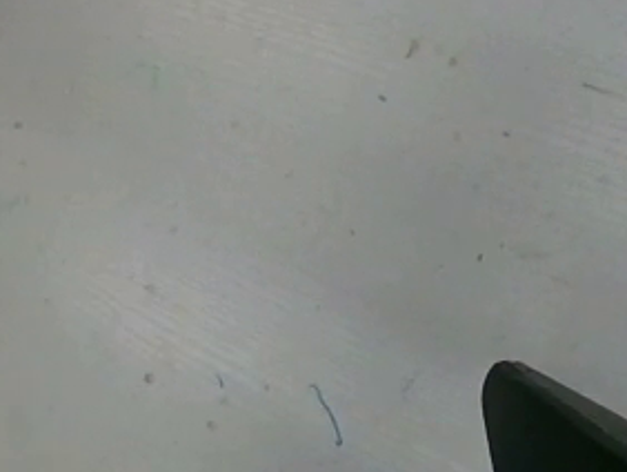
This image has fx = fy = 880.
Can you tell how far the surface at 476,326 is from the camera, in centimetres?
~30.6 centimetres
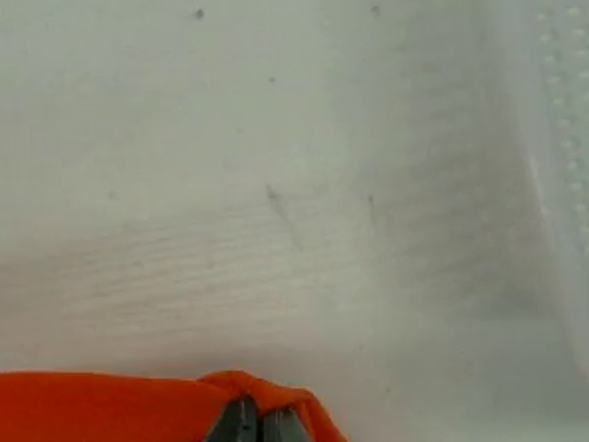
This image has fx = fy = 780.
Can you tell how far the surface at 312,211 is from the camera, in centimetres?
~33.3 centimetres
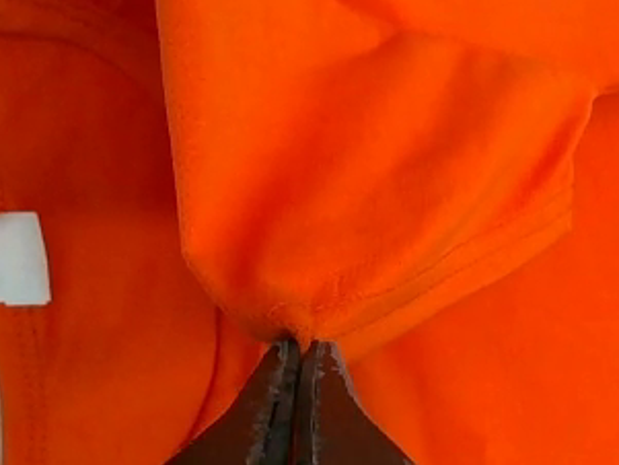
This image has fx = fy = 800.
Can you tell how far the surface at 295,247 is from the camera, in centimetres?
~17.7 centimetres
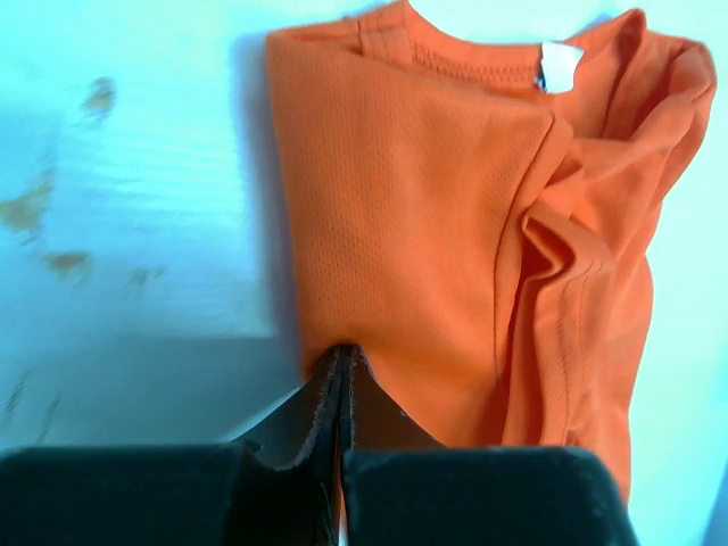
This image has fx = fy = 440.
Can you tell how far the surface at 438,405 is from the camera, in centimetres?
~17.2 centimetres
